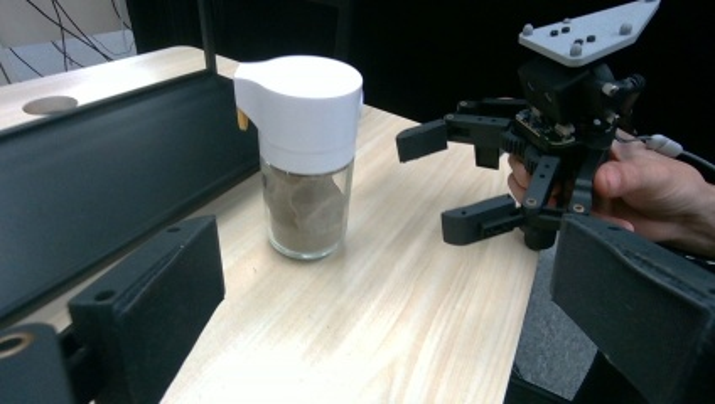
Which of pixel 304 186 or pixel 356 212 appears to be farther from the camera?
pixel 356 212

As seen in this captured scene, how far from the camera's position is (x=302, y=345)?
7.69 inches

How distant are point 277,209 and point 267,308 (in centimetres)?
5.8

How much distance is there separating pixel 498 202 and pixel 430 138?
8.2cm

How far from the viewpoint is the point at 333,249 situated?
0.246 meters

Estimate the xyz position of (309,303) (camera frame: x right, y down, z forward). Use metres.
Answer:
(-0.029, 0.060, 0.217)

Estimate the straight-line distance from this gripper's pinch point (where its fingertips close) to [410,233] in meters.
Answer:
0.168

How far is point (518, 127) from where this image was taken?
226 millimetres

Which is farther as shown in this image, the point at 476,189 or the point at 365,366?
the point at 476,189

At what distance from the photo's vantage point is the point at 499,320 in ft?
0.728

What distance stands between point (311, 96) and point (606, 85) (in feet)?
0.490

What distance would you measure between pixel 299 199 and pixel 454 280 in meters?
0.117

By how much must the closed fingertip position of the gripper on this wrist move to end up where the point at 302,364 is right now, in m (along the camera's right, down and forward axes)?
(-0.038, 0.076, 0.074)

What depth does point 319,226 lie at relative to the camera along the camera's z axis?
22.5 cm

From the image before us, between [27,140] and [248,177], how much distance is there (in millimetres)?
190

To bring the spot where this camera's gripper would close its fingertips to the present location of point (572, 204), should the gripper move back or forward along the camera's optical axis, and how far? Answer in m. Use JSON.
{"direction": "forward", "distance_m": 0.061}

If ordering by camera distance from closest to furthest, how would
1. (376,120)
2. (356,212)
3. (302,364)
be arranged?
(302,364) → (356,212) → (376,120)

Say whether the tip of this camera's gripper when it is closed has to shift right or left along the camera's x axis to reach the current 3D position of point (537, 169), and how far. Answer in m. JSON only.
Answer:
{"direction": "right", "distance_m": 0.088}

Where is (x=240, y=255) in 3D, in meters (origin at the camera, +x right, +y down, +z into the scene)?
(-0.078, 0.035, 0.242)

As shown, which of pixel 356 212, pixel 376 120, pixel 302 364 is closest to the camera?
pixel 302 364

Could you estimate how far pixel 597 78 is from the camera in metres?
0.188

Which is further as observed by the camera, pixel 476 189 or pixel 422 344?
pixel 476 189

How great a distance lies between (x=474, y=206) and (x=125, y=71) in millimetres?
506

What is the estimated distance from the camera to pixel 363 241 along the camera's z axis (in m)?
0.265

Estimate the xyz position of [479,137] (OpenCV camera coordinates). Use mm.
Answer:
(82, -44, 246)

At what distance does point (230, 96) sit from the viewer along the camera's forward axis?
0.415 metres

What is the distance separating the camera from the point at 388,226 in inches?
11.08
